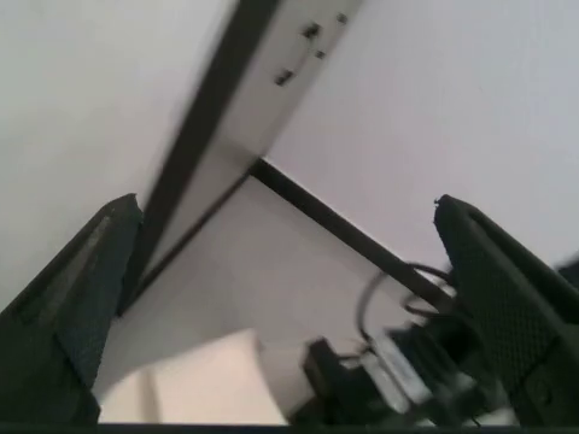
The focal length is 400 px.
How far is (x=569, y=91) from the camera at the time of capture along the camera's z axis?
0.753 metres

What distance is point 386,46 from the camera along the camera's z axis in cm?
79.7

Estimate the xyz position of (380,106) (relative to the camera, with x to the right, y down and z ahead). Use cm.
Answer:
(19.4, -23.8, 86.2)

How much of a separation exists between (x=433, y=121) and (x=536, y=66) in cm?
19.3

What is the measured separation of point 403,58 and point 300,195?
397 millimetres

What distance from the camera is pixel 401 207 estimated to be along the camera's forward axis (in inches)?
37.82

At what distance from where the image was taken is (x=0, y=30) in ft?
0.615

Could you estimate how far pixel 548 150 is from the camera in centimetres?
81.5

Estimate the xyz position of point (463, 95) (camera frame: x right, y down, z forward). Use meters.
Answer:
(0.343, -0.240, 0.801)

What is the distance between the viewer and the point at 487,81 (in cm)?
77.8

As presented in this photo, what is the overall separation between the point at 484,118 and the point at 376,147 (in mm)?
218

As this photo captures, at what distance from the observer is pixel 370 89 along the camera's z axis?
85.1 centimetres

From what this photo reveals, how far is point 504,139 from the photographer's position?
2.702ft

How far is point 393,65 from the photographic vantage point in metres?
0.812

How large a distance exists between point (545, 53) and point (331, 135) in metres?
0.424

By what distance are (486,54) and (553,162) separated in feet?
0.848

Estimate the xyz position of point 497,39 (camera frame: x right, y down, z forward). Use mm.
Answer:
(379, -326, 744)
